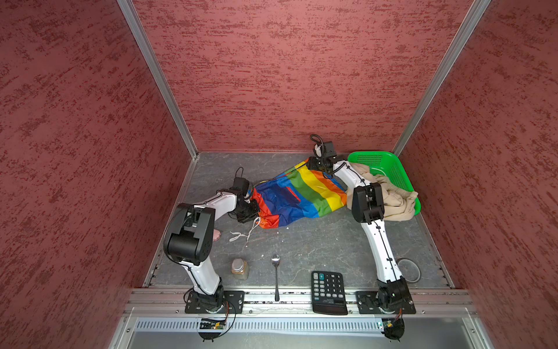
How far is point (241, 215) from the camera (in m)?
0.844
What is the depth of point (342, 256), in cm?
86.5
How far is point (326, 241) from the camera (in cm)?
90.6
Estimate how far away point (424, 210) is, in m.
1.025
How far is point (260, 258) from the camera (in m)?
0.856
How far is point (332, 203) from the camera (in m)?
0.993
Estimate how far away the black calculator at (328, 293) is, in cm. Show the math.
Edges: (312, 294), (345, 292)
Actual size ≈ 12.1 cm
Size in pixels = √((345 − 312)² + (294 − 292)²) = 33 px
Focal length ≈ 210 px
Distance from the camera = focal length × actual size / size in pixels = 210 × 12.1 / 33 = 77.0 cm
